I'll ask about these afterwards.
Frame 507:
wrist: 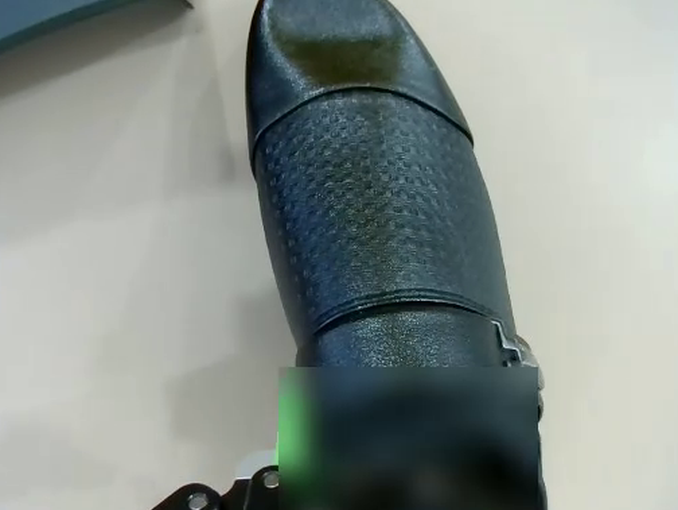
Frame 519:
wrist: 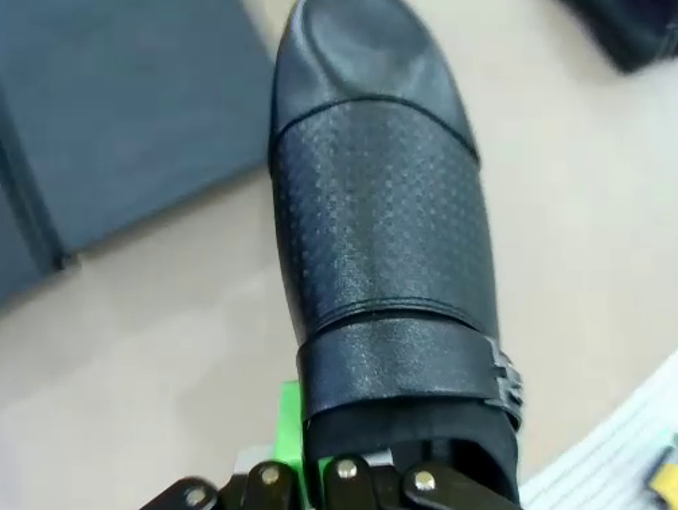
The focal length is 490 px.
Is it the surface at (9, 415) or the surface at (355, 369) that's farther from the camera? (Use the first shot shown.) The surface at (9, 415)
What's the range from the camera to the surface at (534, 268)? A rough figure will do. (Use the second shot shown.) Roughly 44 cm
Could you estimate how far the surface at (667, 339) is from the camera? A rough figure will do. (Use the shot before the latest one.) Roughly 23 cm
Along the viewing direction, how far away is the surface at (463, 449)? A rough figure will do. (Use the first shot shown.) Roughly 10 cm
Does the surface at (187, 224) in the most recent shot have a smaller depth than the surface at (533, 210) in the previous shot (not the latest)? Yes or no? No
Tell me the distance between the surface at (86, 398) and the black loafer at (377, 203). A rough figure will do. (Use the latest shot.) Roughly 32 cm
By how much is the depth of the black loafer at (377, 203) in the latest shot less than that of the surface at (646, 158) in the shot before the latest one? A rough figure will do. 8 cm
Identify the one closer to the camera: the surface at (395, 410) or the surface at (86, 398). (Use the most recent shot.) The surface at (395, 410)
